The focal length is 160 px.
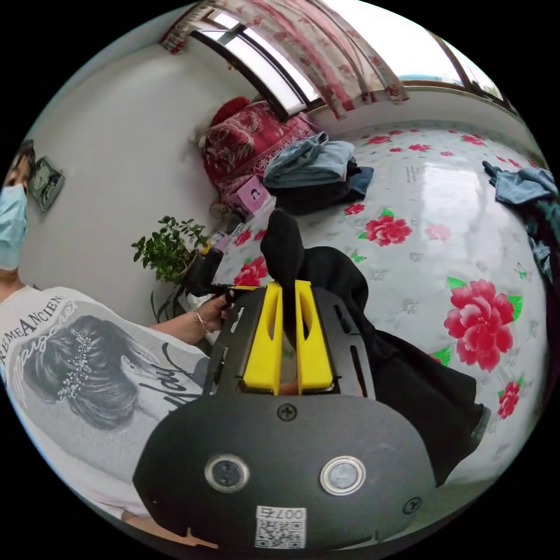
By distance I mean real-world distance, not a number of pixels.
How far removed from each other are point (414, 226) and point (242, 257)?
908 mm

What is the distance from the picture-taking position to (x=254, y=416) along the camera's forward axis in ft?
0.14

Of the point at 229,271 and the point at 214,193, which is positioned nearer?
the point at 229,271

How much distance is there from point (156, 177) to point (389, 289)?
190.4 centimetres

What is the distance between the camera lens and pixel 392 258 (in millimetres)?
456

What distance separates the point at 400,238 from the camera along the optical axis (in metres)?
0.47

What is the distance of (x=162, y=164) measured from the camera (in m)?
1.07

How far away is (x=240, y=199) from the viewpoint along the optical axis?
1151 millimetres

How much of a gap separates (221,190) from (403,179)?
1498 mm

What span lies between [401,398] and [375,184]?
3.047 feet

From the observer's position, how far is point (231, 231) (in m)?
1.31

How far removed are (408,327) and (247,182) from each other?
133.7 centimetres

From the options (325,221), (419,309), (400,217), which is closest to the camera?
(419,309)

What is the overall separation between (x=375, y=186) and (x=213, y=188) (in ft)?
4.98

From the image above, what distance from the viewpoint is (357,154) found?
3.181ft

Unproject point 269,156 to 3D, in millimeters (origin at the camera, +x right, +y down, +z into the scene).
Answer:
(-74, -1082, 1136)

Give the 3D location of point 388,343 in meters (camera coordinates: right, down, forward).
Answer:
(0.260, 0.141, 0.320)

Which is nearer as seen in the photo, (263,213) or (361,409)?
(361,409)

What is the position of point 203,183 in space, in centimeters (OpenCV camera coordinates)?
(-76.5, -103.7, 140.0)

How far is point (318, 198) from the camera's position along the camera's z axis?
74.7cm

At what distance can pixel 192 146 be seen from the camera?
117.8cm

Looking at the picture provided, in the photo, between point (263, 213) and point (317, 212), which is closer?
point (317, 212)

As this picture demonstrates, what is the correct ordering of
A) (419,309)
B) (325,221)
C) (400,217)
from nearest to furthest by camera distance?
(419,309) < (400,217) < (325,221)
